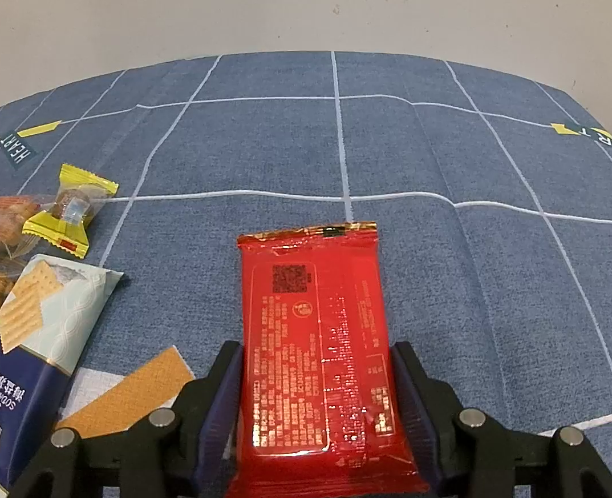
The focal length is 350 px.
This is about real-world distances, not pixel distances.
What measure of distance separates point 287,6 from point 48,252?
0.327 meters

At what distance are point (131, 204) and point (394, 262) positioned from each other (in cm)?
15.0

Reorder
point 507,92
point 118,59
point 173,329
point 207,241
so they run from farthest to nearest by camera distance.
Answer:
1. point 118,59
2. point 507,92
3. point 207,241
4. point 173,329

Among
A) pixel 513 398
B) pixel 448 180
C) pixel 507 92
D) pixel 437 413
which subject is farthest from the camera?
pixel 507 92

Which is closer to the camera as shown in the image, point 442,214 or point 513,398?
point 513,398

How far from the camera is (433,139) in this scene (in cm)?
22.7

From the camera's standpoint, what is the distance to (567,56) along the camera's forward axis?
29.9 cm

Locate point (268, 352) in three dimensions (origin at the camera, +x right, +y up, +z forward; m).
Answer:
(-0.013, -0.035, 0.114)

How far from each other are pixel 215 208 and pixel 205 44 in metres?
0.277

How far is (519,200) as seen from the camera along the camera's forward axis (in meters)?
0.186

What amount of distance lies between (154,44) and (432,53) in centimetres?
32.4

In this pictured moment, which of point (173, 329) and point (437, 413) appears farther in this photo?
point (173, 329)

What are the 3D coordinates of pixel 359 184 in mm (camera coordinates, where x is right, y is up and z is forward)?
(30, 36, 192)

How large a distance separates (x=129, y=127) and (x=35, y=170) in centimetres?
9.3

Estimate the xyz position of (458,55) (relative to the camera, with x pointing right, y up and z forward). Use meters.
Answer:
(0.174, 0.224, 0.334)

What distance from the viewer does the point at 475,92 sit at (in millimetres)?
288

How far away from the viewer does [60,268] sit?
13.5 centimetres

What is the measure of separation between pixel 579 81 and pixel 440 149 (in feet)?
1.074

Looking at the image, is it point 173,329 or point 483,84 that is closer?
point 173,329

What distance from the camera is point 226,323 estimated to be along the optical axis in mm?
137

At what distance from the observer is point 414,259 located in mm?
156

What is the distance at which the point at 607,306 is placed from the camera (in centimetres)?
13.4

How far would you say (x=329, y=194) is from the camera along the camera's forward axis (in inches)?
7.37
